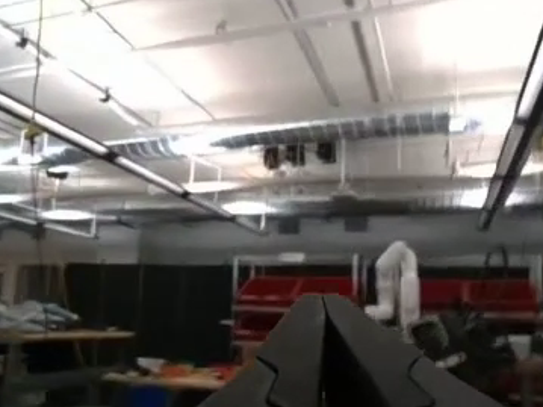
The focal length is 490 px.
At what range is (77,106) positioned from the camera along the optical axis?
4.105m

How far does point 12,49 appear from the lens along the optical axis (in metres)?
3.374

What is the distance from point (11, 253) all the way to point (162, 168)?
194.9 centimetres

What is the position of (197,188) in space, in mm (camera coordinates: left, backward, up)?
(741, -4969, 146)

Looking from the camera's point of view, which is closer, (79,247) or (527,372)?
(527,372)

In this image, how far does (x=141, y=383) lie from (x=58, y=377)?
873 millimetres

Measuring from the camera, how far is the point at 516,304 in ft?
11.372

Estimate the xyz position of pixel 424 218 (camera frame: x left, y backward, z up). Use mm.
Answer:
(-1534, -4882, -155)

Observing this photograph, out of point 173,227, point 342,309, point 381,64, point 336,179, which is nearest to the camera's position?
point 342,309

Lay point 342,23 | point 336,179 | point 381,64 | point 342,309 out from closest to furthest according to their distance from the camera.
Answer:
point 342,309 < point 342,23 < point 381,64 < point 336,179

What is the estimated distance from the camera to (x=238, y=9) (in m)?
2.957

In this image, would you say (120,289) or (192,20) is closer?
(192,20)

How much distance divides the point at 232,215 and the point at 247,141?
1.144 m

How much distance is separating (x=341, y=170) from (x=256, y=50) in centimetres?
174.2

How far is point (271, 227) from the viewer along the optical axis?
511.2cm

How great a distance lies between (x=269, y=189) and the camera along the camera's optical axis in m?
4.948

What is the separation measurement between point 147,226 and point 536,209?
12.976 ft

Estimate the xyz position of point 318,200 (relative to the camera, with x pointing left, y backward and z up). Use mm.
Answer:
(-476, -4957, 25)

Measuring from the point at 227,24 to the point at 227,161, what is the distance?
2.008 m

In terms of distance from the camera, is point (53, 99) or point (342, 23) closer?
point (342, 23)

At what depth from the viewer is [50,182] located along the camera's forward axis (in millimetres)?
5302

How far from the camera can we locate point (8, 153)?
4.592 m

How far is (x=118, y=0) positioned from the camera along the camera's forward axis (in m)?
2.953
